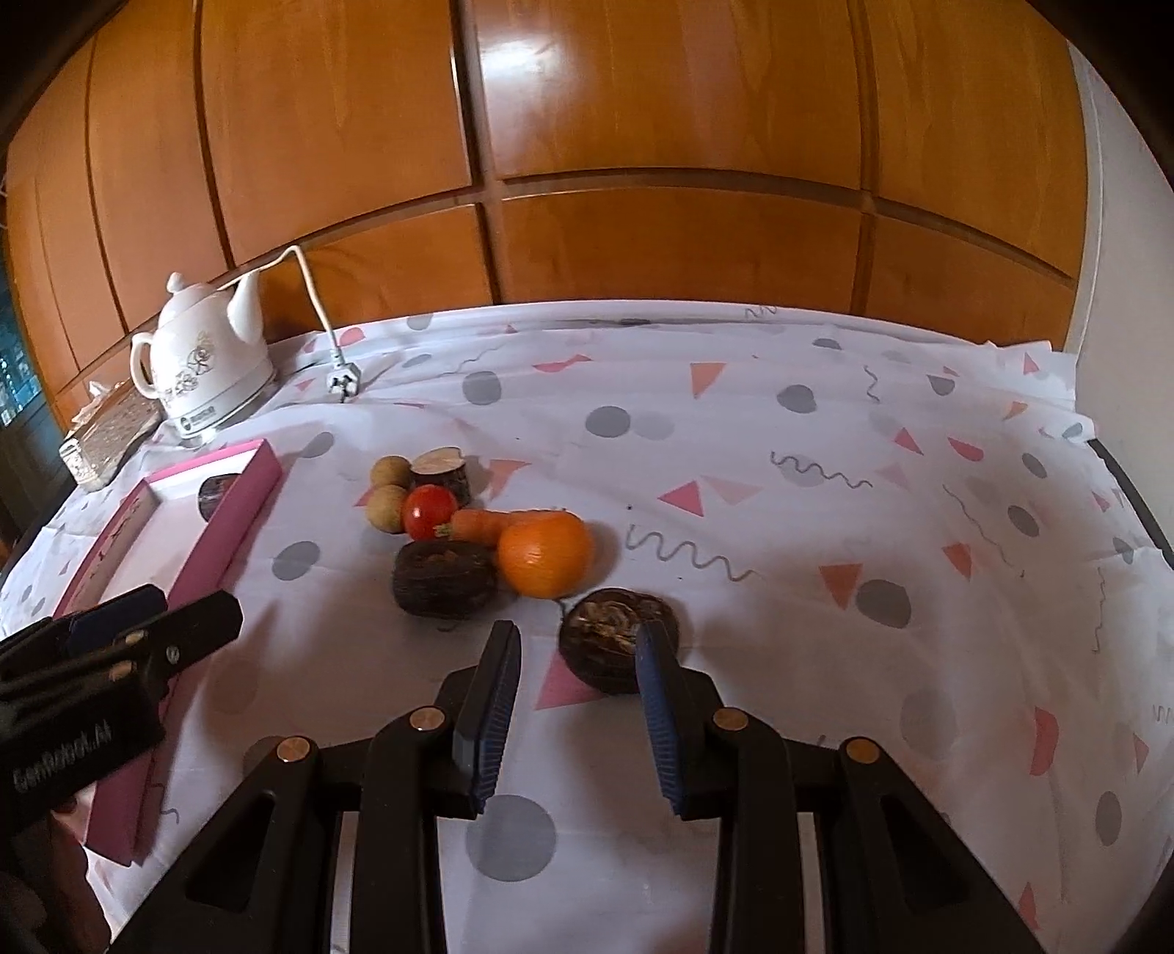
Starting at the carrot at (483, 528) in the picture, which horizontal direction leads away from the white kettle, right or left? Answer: Right
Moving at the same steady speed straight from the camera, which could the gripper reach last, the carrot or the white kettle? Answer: The white kettle
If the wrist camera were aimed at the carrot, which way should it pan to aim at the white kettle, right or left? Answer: Left
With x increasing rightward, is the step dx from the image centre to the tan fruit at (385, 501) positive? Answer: No
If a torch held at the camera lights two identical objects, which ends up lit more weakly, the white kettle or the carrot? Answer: The white kettle
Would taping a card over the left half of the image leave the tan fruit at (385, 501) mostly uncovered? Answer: No
